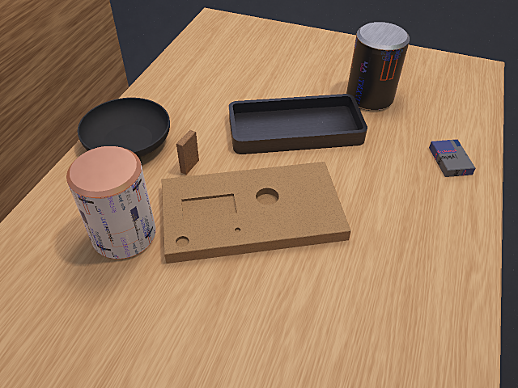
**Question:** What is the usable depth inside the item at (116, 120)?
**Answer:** 3 cm.

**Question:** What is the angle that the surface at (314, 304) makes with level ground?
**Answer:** 0 degrees.

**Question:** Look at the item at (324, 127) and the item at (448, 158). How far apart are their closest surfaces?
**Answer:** 9 cm.

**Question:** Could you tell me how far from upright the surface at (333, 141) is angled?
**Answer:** 0 degrees.

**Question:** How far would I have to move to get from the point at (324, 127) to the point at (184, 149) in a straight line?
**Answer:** 21 cm.

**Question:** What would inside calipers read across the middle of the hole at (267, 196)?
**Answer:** 3 cm.

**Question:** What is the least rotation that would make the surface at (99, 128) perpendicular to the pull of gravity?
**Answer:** 29 degrees.

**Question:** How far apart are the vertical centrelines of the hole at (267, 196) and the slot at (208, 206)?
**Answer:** 7 cm.

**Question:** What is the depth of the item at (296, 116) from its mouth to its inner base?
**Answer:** 2 cm.

